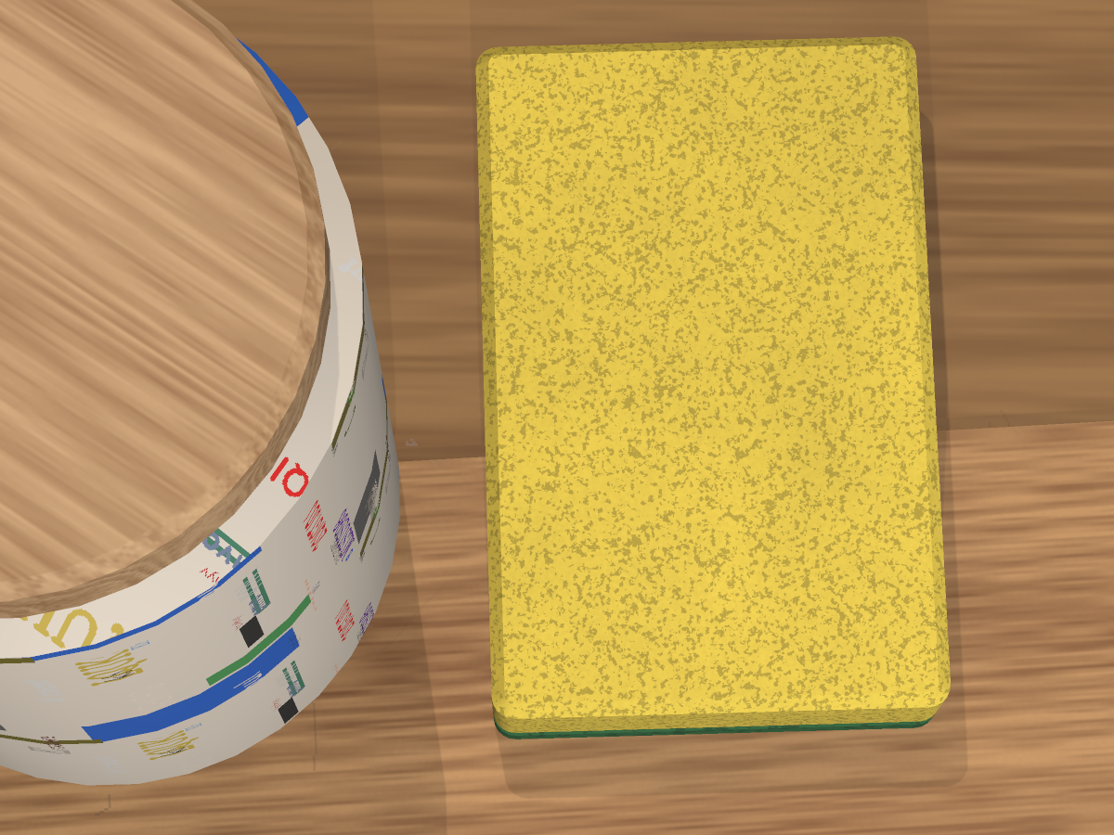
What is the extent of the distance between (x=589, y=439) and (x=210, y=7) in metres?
0.103

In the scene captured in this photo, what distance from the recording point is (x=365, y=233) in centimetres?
57.7

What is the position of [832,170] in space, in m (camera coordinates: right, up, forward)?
(0.043, 0.038, 0.553)

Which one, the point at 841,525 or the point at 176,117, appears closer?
the point at 176,117

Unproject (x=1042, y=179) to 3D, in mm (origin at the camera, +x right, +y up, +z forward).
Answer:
(79, 39, 579)

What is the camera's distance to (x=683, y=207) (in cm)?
55.1

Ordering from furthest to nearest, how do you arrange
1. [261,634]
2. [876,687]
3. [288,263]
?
[876,687], [261,634], [288,263]

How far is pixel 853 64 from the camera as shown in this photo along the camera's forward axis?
55.7cm

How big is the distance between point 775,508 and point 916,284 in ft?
0.137

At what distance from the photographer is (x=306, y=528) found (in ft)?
1.492

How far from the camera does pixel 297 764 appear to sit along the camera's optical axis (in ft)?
1.824

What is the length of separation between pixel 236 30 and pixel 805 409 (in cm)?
11.7

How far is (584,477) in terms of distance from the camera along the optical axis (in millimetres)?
541

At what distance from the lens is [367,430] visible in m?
0.473

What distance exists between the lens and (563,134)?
21.80 inches

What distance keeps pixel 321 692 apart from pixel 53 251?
0.150 metres

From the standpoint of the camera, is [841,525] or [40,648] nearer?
[40,648]
